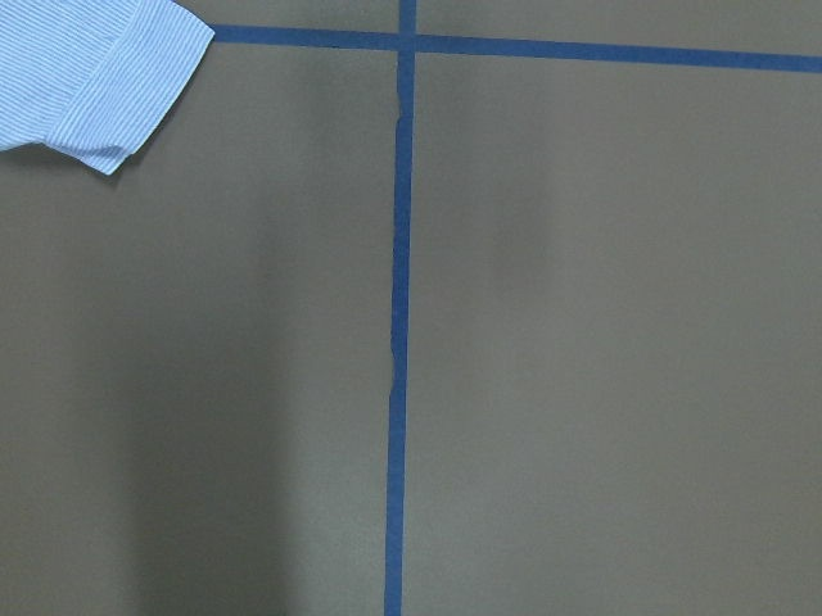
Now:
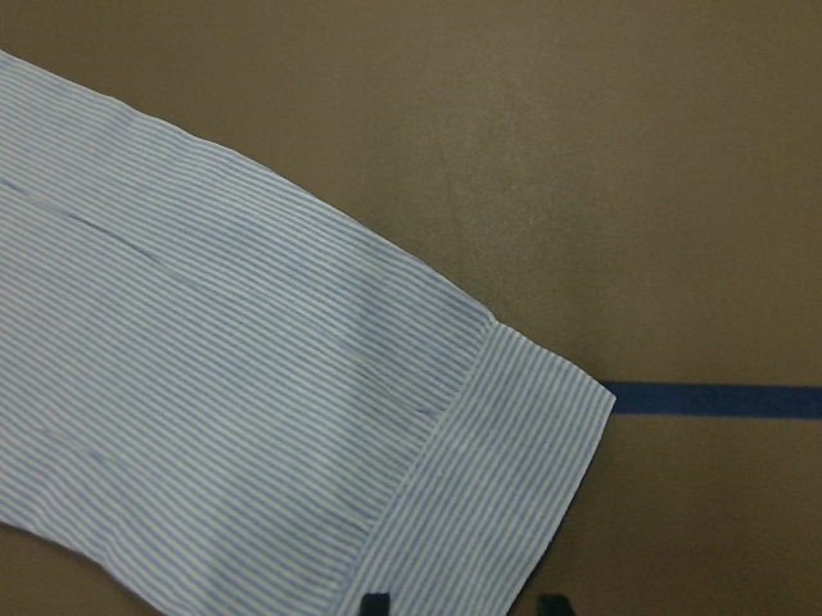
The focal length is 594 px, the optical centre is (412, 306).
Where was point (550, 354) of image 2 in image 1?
[176, 6]
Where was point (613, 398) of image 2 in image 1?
[213, 33]
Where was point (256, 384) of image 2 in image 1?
[4, 20]
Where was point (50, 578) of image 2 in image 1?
out of view
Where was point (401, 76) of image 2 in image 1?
out of view
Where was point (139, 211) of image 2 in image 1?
out of view
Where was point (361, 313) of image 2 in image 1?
out of view
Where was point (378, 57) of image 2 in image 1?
out of view
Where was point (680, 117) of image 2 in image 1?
out of view
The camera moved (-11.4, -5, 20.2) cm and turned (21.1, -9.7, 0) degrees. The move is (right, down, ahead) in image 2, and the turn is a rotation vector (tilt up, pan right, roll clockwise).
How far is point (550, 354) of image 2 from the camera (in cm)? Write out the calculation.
Same point in image 1: (176, 6)
Lens distortion: small
Corrected for the turn = (176, 6) rotated by (-21.1, 9.7, 0) degrees = (304, 255)
Parallax in x = 304 - 550 = -246 px
Pixels from centre = 304 - 412 = -108 px
Depth = (focal length * move right - pixels from centre * move ahead) / parallax = (594 * (-11.4) - (-108) * 20.2) / (-246) = (-6771.6 - (-2181.6)) / (-246) = -4590 / (-246) = 18.7 cm
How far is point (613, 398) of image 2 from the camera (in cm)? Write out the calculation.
Same point in image 1: (213, 33)
Lens distortion: small
Corrected for the turn = (213, 33) rotated by (-21.1, 9.7, 0) degrees = (333, 275)
Parallax in x = 333 - 613 = -280 px
Pixels from centre = 333 - 412 = -79 px
Depth = (focal length * move right - pixels from centre * move ahead) / parallax = (594 * (-11.4) - (-79) * 20.2) / (-280) = (-6771.6 - (-1595.8)) / (-280) = -5175.8 / (-280) = 18.5 cm
